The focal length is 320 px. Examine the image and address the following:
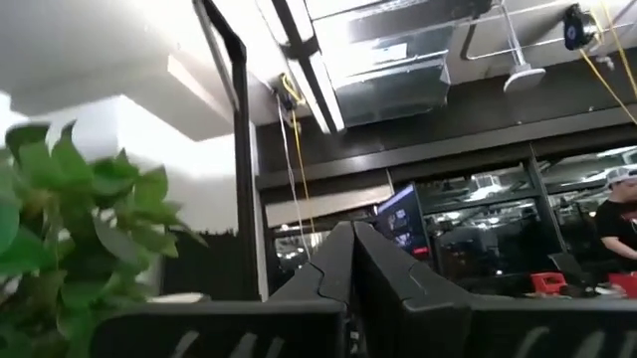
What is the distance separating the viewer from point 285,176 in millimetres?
4038

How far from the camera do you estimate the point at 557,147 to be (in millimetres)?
3527

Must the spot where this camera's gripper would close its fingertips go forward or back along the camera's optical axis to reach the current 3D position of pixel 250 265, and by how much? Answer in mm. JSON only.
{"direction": "forward", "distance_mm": 703}

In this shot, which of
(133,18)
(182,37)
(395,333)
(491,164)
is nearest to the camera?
(395,333)

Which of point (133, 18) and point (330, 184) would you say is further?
point (330, 184)

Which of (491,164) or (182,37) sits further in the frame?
(491,164)

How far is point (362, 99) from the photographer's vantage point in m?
3.452

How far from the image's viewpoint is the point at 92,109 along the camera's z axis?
3.140m

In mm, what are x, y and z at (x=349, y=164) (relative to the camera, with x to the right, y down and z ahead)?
(297, -180, 3878)

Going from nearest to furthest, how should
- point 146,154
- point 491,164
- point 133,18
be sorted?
point 133,18 < point 146,154 < point 491,164

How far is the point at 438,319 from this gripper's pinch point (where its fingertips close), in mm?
65

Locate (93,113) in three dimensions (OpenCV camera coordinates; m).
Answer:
(-2.258, -0.641, 3.124)

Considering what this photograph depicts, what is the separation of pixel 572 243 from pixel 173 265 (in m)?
4.088

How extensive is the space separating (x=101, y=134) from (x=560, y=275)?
4.151m

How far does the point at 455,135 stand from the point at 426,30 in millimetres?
1696

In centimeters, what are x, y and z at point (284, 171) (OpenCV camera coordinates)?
(-50.9, -10.2, 405.9)

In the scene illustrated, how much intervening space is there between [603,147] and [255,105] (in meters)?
3.899

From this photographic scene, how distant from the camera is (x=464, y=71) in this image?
3630 millimetres

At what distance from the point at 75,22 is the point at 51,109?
4.026 feet

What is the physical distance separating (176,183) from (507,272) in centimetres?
371.2

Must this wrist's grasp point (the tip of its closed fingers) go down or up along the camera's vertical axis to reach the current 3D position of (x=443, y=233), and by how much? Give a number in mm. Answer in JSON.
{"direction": "down", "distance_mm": 590}

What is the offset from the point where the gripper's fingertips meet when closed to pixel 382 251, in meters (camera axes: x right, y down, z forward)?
(0.004, -0.001, -0.028)

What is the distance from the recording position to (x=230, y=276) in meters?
3.256

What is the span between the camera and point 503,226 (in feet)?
11.678

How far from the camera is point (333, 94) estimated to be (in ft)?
7.810

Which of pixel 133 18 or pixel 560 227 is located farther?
pixel 560 227

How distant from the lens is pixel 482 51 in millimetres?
3356
